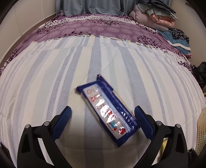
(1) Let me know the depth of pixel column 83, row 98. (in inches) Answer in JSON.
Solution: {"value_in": 5.0}
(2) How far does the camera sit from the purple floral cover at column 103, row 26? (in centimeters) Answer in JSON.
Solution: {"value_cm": 50.9}
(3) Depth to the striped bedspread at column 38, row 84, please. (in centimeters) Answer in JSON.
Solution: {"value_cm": 13.9}
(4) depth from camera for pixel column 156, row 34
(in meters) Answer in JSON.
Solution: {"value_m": 0.605}
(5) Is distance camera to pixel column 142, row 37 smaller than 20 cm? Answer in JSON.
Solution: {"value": false}
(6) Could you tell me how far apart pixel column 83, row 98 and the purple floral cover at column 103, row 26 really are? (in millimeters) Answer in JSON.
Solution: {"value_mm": 622}
